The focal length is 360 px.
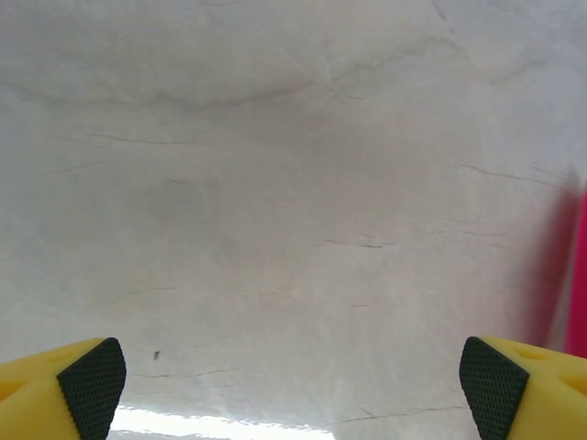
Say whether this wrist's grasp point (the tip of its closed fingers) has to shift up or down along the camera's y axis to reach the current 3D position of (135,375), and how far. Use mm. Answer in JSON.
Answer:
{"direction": "down", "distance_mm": 24}

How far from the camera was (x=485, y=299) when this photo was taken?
183mm

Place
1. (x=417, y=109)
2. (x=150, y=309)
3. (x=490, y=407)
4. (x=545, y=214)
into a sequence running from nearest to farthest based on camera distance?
(x=490, y=407)
(x=150, y=309)
(x=417, y=109)
(x=545, y=214)

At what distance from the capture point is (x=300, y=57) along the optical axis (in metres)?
0.151

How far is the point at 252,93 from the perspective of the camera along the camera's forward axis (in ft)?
0.478

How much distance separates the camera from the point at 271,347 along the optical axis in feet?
0.500

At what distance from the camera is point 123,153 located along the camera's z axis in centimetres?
13.3

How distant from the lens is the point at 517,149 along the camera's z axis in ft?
0.606

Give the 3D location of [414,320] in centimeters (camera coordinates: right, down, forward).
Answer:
(6.0, 4.7, 17.1)

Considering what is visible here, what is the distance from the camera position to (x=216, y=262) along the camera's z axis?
14.4 cm

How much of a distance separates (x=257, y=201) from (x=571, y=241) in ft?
0.584

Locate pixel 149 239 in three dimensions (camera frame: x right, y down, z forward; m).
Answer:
(-0.053, 0.007, 0.137)

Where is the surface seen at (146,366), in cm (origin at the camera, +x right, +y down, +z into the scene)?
(-5.5, 5.6, 13.9)

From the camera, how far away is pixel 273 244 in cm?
15.1

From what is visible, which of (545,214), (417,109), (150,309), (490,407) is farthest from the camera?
(545,214)

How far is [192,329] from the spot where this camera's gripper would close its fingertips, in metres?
0.064

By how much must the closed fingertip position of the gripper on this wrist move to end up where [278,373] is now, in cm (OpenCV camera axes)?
(-0.5, 3.0, 6.1)

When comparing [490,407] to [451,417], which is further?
[451,417]

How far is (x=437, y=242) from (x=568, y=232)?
0.282ft

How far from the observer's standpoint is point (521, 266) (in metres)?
0.188

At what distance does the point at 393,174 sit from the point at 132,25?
12.2cm

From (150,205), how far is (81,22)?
70 millimetres

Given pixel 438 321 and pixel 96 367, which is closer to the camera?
pixel 96 367

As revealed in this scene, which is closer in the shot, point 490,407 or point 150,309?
point 490,407

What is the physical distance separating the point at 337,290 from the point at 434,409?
8.3 centimetres

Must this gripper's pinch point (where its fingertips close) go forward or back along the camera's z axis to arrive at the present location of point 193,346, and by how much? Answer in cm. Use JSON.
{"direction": "forward", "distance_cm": 5.0}
